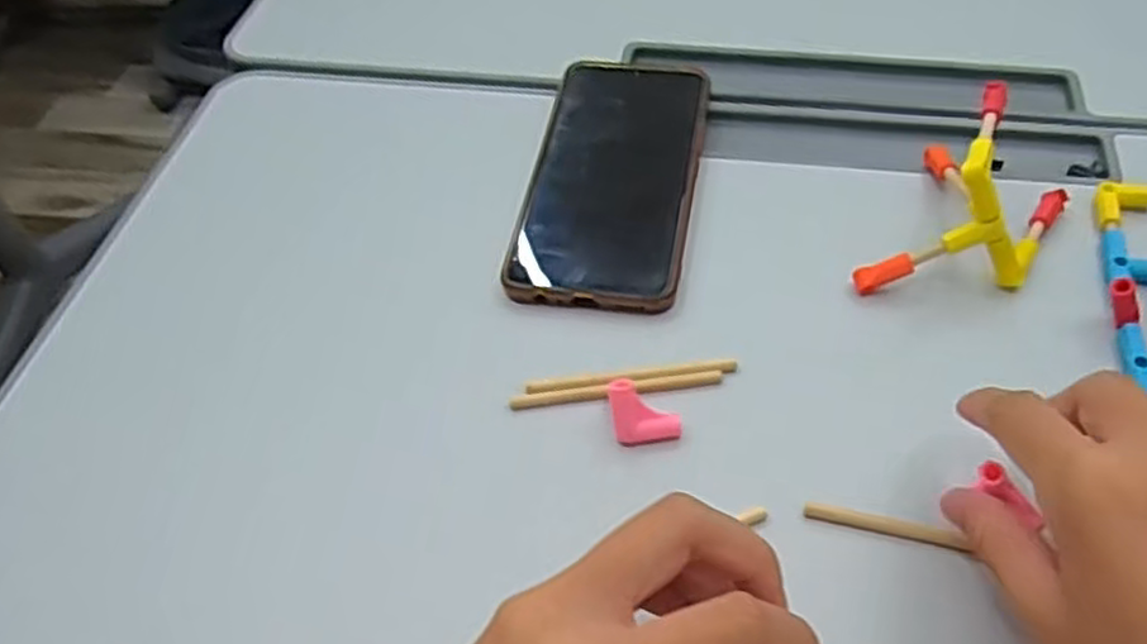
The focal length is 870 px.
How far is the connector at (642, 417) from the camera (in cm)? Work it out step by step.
Opposite edges: (610, 417), (679, 417)
Real size across the view ≈ 2.6 cm
Apparent size = 679 - 610 = 69 px
Distance = focal length × real size / apparent size = 870 × 2.6 / 69 = 32.8 cm
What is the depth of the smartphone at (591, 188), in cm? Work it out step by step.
Opposite edges: (626, 64), (585, 306)
Real size across the view ≈ 11.7 cm
Apparent size = √((626 - 585)² + (306 - 64)²) = 245 px
Distance = focal length × real size / apparent size = 870 × 11.7 / 245 = 41.5 cm
